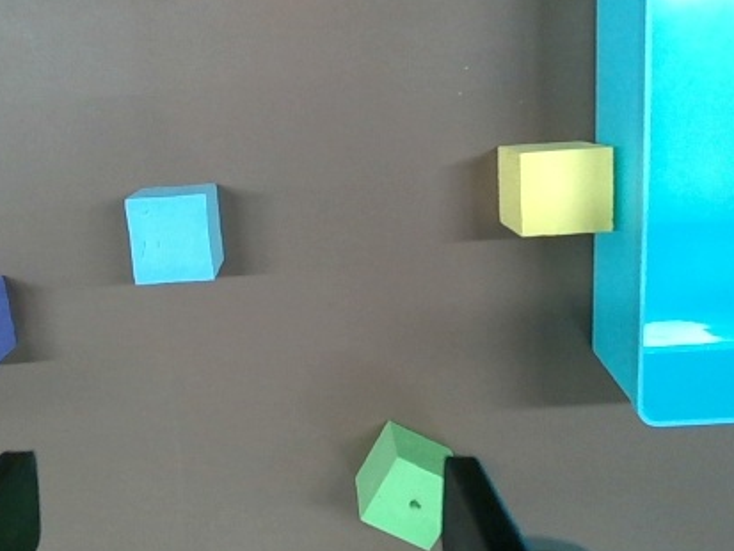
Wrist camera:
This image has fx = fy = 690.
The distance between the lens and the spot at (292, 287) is 55.3 cm.
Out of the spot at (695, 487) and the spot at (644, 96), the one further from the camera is the spot at (695, 487).
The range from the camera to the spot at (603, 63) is 51.2 cm.
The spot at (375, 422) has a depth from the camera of 58.9 cm.
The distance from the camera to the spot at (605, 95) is 51.2 cm.
